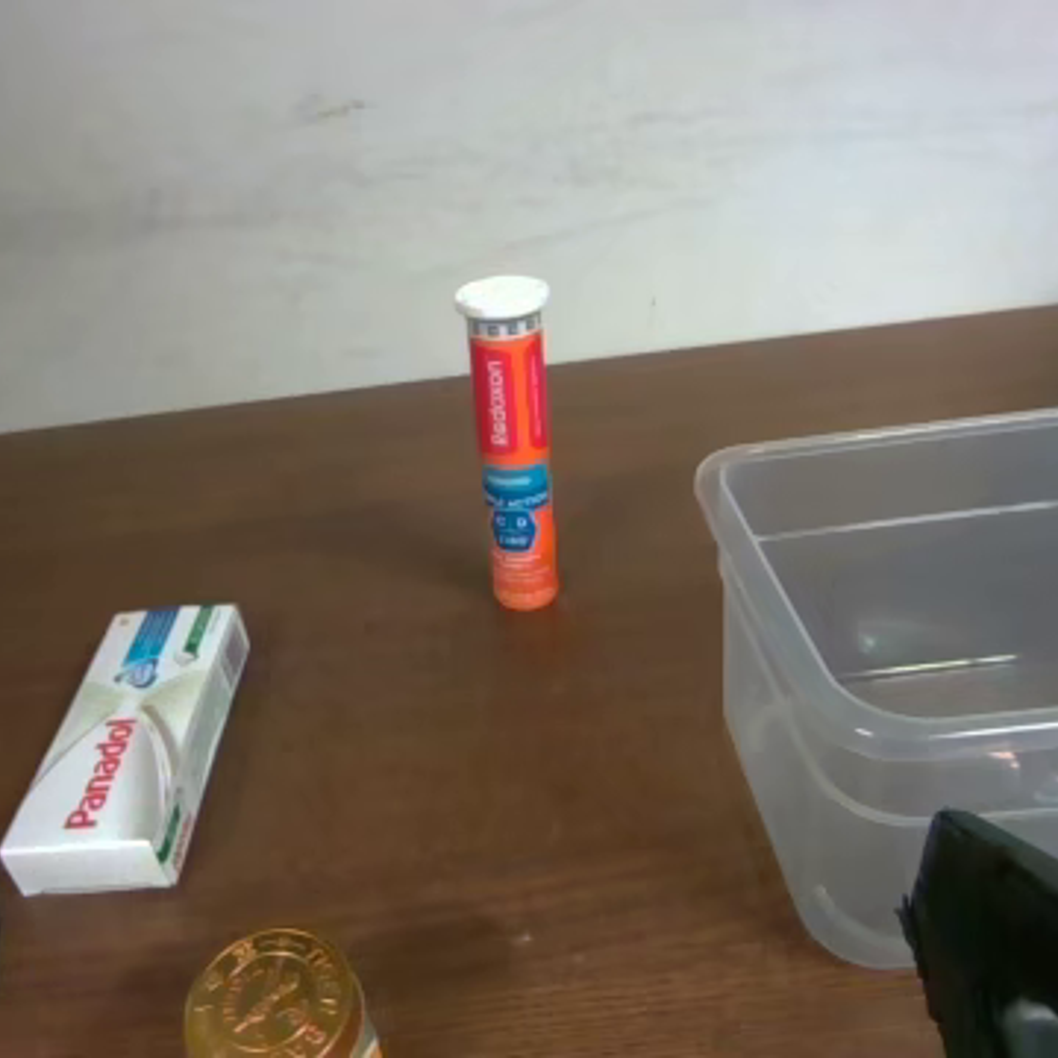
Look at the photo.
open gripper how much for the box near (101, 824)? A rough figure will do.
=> 5cm
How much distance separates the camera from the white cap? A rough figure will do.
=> 34cm
